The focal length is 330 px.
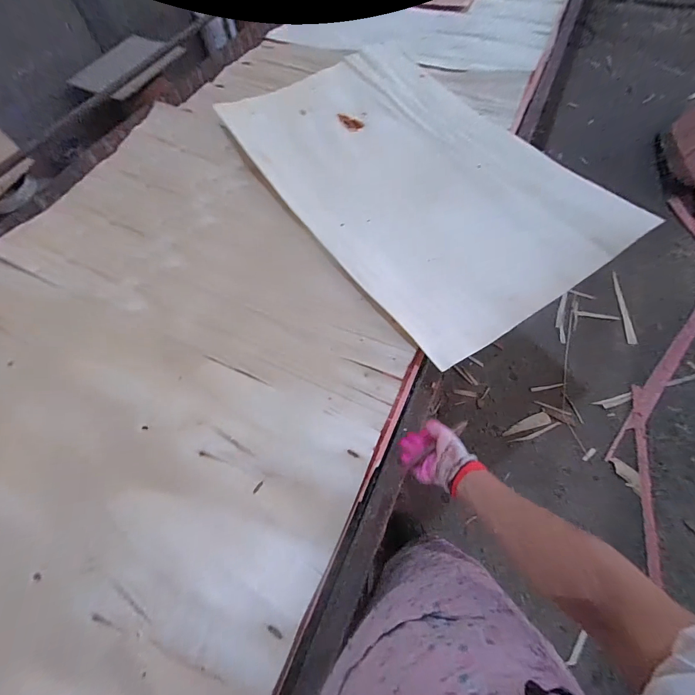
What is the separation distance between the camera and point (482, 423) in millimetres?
1472

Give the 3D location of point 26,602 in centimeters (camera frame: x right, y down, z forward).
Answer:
(-60.2, 47.8, 62.0)

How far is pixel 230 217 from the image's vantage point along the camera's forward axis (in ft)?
3.431

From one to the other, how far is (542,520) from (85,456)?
0.872 m

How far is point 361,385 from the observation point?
29.34 inches

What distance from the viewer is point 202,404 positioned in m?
0.773

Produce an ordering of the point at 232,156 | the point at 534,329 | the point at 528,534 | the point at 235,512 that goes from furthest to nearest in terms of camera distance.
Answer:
the point at 534,329 > the point at 232,156 > the point at 235,512 > the point at 528,534

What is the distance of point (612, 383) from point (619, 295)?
0.472 metres

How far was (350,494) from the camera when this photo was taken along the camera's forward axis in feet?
2.155

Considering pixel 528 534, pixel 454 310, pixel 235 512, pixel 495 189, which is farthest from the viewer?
pixel 495 189

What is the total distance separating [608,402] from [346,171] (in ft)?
4.814

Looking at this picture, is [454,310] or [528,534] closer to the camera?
[528,534]

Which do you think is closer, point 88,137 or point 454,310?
point 454,310

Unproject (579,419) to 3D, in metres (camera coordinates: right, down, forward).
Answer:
(0.982, 0.304, 1.402)

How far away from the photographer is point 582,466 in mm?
1336

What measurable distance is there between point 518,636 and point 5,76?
115.24 inches

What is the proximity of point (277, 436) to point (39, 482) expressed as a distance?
51.4cm

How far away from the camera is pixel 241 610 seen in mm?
582

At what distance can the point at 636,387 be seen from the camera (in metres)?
1.477

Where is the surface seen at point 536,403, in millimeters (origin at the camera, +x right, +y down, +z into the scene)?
(853, 253, 1498)

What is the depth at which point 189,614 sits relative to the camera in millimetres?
582

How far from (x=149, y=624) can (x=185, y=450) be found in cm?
29.8

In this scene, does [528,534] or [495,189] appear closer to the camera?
[528,534]
